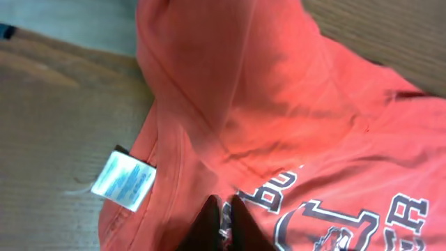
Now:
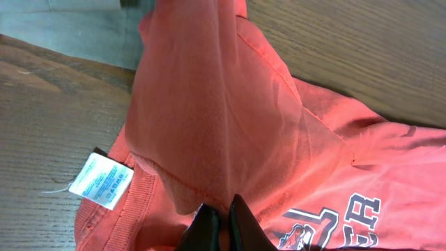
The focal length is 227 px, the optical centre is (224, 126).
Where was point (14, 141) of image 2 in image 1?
[35, 140]
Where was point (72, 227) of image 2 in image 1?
[96, 229]
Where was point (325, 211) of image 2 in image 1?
[365, 213]
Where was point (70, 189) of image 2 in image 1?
[93, 190]
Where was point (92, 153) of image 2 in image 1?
[113, 152]
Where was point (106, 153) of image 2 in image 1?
[128, 151]
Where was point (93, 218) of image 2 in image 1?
[117, 220]
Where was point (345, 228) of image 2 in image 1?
[387, 232]
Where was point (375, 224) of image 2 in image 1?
[421, 228]
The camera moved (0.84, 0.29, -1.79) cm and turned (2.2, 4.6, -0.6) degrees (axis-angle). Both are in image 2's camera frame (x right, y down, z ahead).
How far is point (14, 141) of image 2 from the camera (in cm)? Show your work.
In image 1: (35, 140)
Lens distortion: small
Corrected for the turn = (35, 140) rotated by (-2.2, -4.6, 0.6) degrees = (1, 148)
Parallax in x = 1 - 14 = -13 px
Pixels from centre = 1 - 224 = -223 px
Depth = (focal length * move right - pixels from centre * move ahead) / parallax = (227 * 0.84 - (-223) * (-1.79)) / (-13) = (190.68 - 399.17) / (-13) = -208.49 / (-13) = 16.0 cm
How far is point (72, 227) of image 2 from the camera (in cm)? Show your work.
In image 1: (96, 229)
Lens distortion: small
Corrected for the turn = (96, 229) rotated by (-2.2, -4.6, 0.6) degrees = (67, 244)
Parallax in y = 244 - 227 = 17 px
Pixels from centre = 244 - 126 = 118 px
Depth = (focal length * move down - pixels from centre * move ahead) / parallax = (227 * 0.29 - 118 * (-1.79)) / 17 = (65.83 - (-211.22)) / 17 = 277.05 / 17 = 16.3 cm
